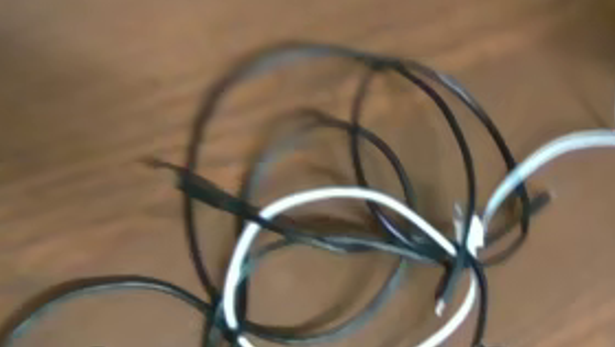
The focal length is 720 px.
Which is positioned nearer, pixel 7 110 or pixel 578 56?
pixel 7 110

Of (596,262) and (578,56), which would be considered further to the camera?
(578,56)

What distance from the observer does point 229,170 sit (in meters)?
0.407

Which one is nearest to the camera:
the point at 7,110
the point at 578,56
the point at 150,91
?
the point at 7,110

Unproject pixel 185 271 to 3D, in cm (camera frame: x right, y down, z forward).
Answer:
(-6.5, 5.1, 38.2)

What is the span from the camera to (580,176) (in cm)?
47.1

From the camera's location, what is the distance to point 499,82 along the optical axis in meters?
0.479

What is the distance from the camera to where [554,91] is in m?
0.489

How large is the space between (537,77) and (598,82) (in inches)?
1.94

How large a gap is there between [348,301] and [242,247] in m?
0.066

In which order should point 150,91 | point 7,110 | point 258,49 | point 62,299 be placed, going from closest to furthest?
point 62,299 → point 7,110 → point 150,91 → point 258,49

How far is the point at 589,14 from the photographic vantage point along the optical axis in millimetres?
523

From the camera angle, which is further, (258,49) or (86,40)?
(258,49)

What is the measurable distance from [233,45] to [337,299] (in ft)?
0.540

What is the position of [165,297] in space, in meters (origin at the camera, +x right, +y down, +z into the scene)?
(-0.074, 0.064, 0.374)

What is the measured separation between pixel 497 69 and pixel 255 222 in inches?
8.03

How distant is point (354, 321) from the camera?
1.297 feet

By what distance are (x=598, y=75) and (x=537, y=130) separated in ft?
0.243

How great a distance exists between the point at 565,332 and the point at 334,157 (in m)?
0.172

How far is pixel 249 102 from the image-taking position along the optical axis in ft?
1.393

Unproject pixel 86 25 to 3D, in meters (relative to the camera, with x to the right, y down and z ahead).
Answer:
(-0.130, -0.087, 0.413)

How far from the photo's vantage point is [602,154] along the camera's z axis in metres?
0.482

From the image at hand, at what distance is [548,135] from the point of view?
1.559ft
